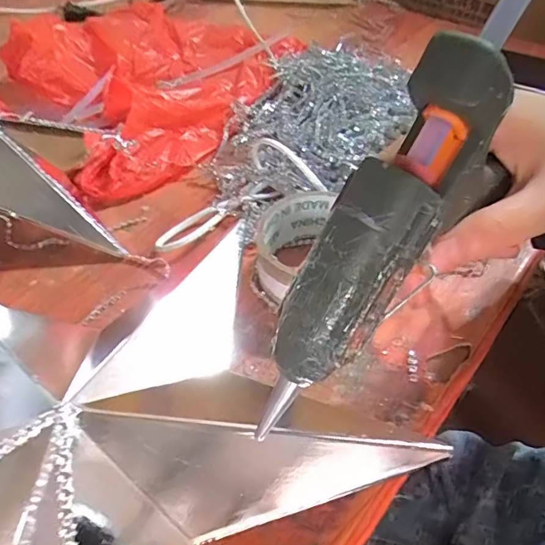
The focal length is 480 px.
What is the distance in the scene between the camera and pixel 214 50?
24.46 inches

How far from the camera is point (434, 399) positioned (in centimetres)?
28.1

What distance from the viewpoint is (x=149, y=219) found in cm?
40.9

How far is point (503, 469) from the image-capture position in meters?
0.40

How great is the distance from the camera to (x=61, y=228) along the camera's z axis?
36.9 cm

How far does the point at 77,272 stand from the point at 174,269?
0.07m

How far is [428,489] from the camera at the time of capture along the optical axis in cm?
38.9

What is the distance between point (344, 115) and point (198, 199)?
0.16m

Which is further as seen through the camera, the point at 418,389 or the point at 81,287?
the point at 81,287

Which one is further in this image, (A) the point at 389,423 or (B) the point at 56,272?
(B) the point at 56,272

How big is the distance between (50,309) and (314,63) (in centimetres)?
37.3

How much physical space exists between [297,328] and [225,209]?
0.863ft

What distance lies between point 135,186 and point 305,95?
0.20m

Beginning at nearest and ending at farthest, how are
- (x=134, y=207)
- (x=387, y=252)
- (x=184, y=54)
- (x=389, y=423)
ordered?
(x=387, y=252) → (x=389, y=423) → (x=134, y=207) → (x=184, y=54)

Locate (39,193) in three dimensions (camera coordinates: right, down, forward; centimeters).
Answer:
(-17.4, -5.9, 37.1)

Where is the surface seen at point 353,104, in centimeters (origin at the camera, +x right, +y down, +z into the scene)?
(7.7, -15.9, 46.5)

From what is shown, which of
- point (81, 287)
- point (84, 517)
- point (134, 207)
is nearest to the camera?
point (84, 517)

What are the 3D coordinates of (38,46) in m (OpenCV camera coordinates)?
(-0.244, -0.235, 0.521)

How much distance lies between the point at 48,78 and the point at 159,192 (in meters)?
0.20

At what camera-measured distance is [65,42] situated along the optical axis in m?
0.58

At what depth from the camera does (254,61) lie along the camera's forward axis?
23.07 inches

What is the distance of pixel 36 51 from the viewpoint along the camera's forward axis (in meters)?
0.52

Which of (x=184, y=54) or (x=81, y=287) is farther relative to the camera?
(x=184, y=54)
